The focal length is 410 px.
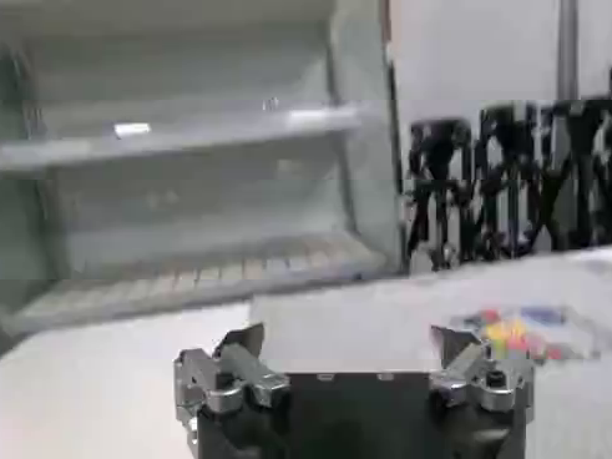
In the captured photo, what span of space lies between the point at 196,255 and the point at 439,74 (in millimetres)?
1179

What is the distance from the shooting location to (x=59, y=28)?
1128 mm

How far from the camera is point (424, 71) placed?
1.629 meters

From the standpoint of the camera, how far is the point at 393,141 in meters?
0.919

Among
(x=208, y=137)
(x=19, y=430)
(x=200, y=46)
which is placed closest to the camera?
(x=19, y=430)

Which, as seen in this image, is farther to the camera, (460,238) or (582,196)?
(582,196)

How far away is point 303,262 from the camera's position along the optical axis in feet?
3.646

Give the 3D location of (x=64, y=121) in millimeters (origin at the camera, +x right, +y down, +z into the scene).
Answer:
(-735, -327, 1277)

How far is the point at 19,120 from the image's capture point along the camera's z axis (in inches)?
48.32

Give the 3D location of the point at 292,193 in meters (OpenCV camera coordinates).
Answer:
(-0.045, -0.118, 1.384)

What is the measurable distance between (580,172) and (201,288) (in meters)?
1.259

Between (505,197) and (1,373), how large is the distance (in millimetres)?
1304

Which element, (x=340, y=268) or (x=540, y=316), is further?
(x=340, y=268)

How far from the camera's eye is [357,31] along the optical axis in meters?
1.039

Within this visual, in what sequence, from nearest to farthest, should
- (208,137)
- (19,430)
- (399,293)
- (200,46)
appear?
(19,430), (399,293), (208,137), (200,46)

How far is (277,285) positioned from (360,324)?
490 mm

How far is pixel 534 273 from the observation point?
640 millimetres

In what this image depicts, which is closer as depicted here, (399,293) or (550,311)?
(550,311)

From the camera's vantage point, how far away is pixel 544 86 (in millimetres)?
1734

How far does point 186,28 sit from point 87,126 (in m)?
0.425

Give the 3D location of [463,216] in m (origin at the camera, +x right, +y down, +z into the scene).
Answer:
(0.429, -0.035, 1.106)

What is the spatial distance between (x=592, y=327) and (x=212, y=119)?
1181 mm

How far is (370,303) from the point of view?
620 millimetres
